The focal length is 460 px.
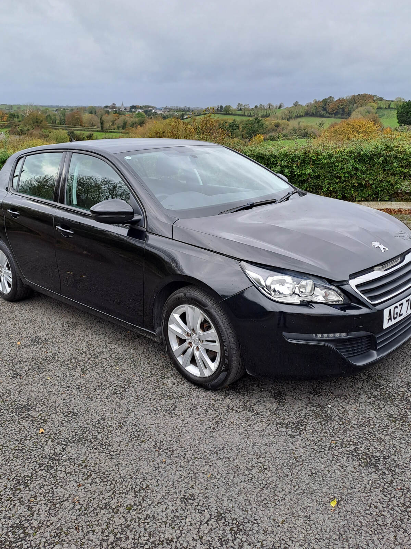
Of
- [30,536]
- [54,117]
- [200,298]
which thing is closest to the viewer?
[30,536]

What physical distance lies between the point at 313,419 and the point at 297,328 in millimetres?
591

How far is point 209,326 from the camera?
3.03 m

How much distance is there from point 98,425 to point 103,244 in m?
1.38

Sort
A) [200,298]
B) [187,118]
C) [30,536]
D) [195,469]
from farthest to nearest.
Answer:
[187,118] > [200,298] > [195,469] > [30,536]

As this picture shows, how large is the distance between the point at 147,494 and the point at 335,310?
4.61 ft

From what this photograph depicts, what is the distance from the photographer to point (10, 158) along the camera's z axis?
194 inches

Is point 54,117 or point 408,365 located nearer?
point 408,365

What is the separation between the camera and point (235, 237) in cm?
299

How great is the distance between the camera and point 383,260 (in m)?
2.97

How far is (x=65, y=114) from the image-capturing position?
20.5 m

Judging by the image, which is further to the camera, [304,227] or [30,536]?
[304,227]

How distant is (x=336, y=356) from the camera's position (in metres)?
2.73

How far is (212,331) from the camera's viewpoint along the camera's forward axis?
298cm

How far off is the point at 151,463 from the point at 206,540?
0.57 meters

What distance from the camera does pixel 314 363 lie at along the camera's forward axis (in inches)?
109

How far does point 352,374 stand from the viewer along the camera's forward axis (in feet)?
9.16

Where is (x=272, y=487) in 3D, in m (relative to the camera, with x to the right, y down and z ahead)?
(0.33, 1.05, 2.32)

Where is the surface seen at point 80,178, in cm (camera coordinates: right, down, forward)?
(-107, -82, 391)

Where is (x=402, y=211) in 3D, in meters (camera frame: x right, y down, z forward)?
(4.11, -1.31, 9.62)

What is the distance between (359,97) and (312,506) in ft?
171

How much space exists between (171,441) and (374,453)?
112 cm

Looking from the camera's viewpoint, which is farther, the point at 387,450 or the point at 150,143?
the point at 150,143
